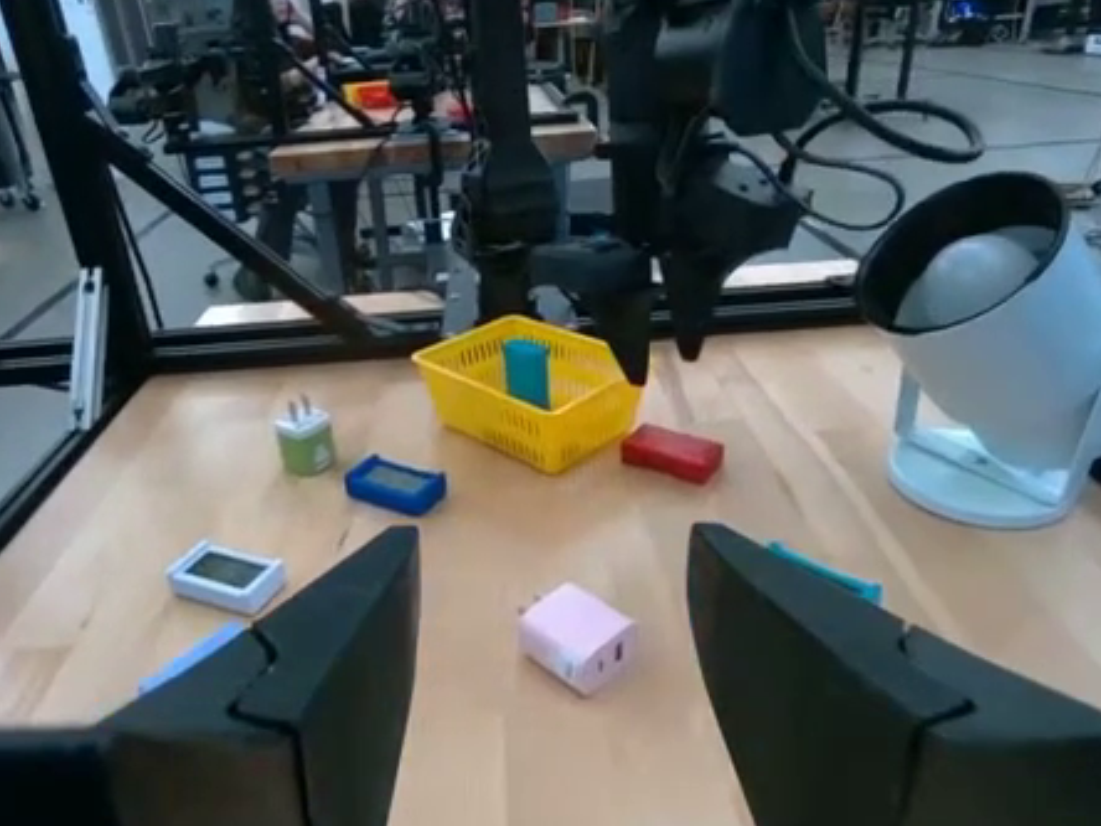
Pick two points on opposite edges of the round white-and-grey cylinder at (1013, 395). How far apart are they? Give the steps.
True size ≈ 19.6 cm
Edges: (900, 216), (1078, 499)
Size in the image = sqrt((1078 - 900)^2 + (499 - 216)^2) = 334 px
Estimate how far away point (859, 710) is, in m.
0.07
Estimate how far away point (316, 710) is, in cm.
6.2
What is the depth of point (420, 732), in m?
0.37
